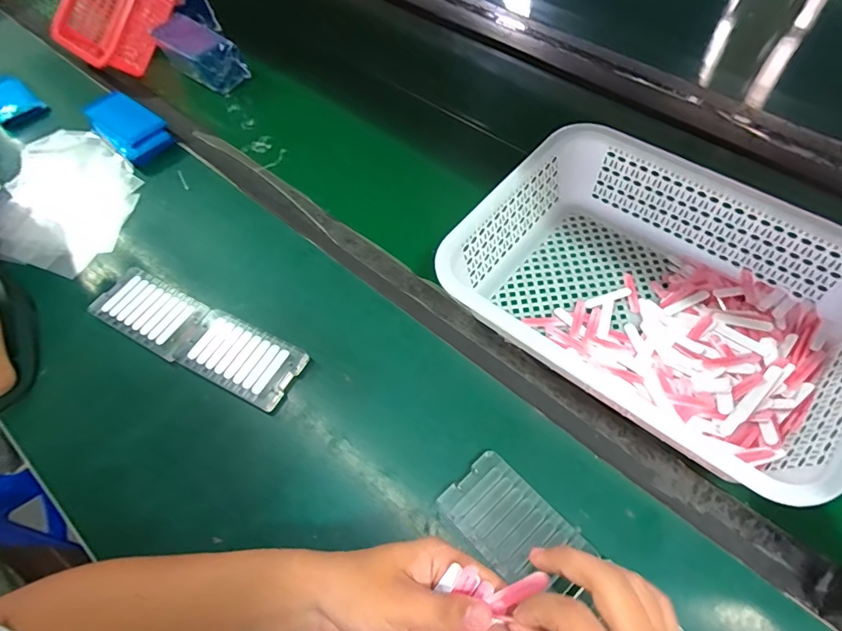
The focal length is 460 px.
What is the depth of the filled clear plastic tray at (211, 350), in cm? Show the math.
Edge pixels: (108, 289), (290, 384)
Real size ≈ 21.3 cm
Apparent size = sqrt((290 - 108)^2 + (384 - 289)^2) = 205 px
Depth = focal length * real size / apparent size = 460 * 21.3 / 205 = 47.8 cm
